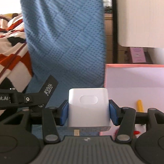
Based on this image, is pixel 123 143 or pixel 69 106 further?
pixel 69 106

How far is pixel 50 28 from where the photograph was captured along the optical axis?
1.370 feet

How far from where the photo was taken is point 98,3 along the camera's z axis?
0.338m

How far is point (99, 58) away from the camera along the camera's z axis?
437 mm

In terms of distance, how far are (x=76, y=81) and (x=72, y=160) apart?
468 mm

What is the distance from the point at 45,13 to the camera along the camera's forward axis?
39.4 cm

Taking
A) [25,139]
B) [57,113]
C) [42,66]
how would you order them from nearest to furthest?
1. [25,139]
2. [57,113]
3. [42,66]

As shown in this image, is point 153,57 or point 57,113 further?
point 153,57

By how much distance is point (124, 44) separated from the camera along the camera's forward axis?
0.399m

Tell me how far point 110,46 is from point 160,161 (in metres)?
0.423

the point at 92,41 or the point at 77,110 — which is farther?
the point at 92,41

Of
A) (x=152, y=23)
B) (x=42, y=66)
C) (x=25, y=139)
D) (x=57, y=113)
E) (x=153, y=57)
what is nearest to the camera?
(x=25, y=139)

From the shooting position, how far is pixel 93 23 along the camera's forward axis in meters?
0.376

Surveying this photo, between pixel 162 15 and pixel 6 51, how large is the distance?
671 mm

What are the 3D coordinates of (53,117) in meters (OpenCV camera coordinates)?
(-0.020, 0.025, 0.081)

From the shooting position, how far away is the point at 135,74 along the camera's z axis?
41.3 cm

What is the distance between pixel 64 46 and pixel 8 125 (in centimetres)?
41.4

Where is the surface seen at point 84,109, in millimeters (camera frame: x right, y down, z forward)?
(2, 26, 115)

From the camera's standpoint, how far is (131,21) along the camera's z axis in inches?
13.76

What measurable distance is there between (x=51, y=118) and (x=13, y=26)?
121.5 cm

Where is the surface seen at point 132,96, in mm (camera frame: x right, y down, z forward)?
(198, 58, 448)

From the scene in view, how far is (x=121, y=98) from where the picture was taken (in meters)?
0.451

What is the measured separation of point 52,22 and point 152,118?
0.446m
